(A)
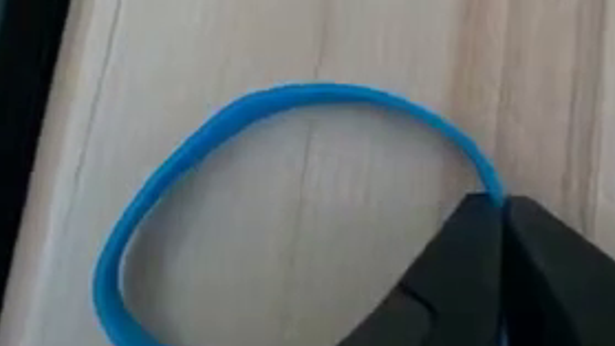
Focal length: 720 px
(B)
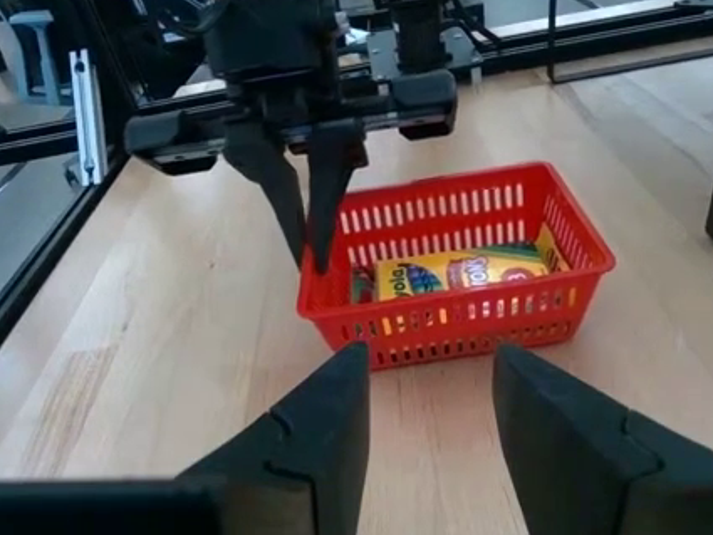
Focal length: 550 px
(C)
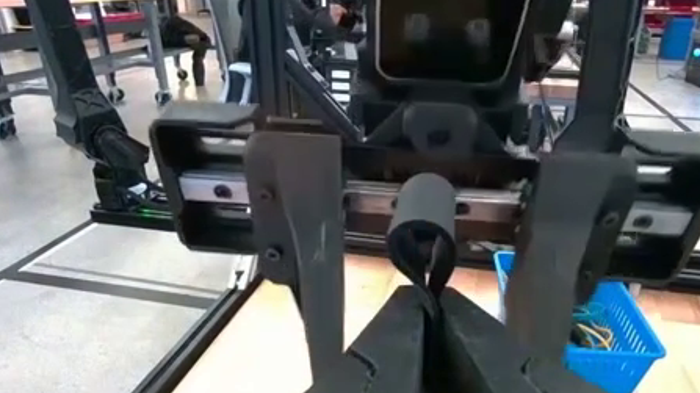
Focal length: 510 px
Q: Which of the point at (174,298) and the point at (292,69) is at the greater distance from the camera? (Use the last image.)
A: point at (174,298)
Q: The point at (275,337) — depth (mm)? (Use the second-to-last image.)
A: 339
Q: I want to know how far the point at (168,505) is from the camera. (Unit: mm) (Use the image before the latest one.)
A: 35
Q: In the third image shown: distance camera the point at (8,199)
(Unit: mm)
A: 3013
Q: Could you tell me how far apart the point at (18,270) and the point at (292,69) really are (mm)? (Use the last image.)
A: 2260
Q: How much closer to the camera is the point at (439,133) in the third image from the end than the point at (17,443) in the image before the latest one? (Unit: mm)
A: 199
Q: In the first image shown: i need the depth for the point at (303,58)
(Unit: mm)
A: 119
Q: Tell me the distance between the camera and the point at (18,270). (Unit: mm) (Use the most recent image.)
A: 2291
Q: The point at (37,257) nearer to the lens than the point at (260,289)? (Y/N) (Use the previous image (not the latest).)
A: N
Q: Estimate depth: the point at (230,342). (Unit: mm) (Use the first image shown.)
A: 116
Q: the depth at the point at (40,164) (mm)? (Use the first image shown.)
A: 131
